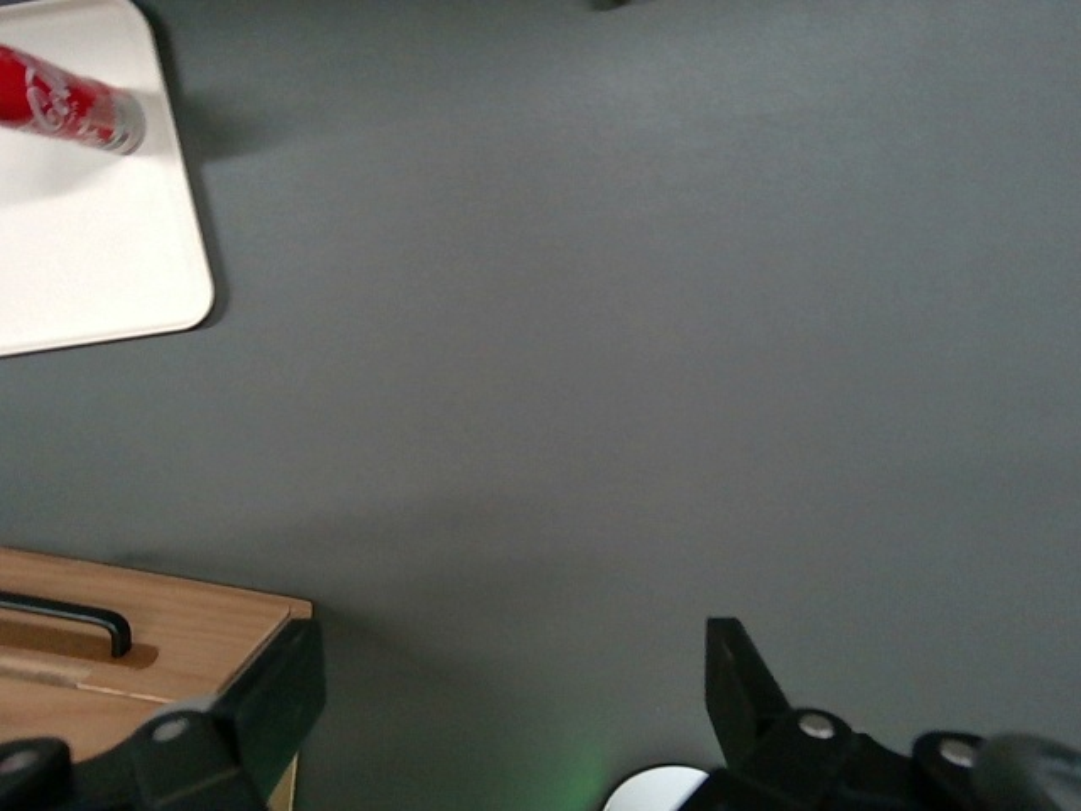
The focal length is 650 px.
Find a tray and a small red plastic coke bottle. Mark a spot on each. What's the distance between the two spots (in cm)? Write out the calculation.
Tray: pixel (103, 262), depth ≈ 53.8 cm
Small red plastic coke bottle: pixel (54, 102), depth ≈ 41.7 cm
Gap in the image plane ≈ 9.3 cm
Depth gap = 53.8 - 41.7 = 12.1 cm
Total distance = √(gap in the image plane² + depth gap²) = √(9.3² + 12.1²) = 15.3 cm
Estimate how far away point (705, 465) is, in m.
0.57
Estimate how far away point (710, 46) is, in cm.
49.8
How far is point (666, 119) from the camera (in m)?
0.51
